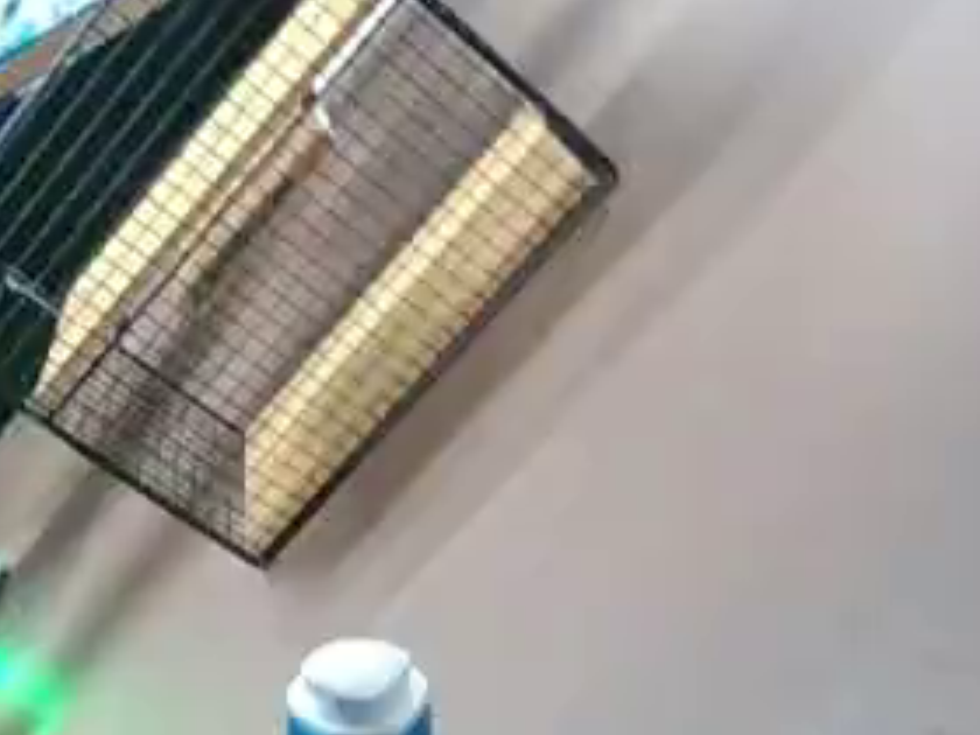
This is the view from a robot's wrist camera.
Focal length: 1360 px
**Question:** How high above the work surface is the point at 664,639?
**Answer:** approximately 0cm

